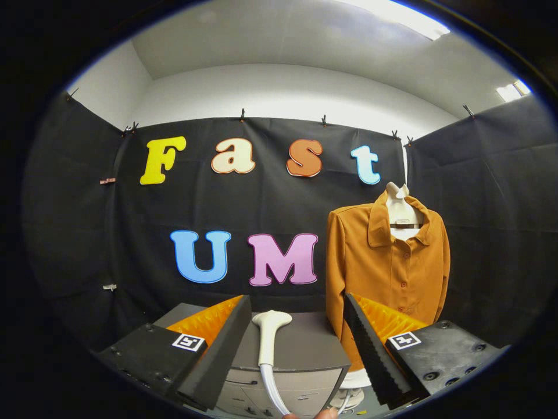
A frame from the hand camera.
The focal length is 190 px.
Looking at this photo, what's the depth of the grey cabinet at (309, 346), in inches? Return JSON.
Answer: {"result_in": 13.7}
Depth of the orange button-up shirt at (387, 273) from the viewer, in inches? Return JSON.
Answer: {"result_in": 15.7}
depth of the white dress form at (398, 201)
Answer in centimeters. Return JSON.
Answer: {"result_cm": 44.9}
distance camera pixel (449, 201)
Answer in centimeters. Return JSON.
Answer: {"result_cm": 73.2}
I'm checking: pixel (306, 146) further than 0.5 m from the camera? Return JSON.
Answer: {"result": true}
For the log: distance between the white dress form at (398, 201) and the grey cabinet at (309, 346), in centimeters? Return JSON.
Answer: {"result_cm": 50.1}
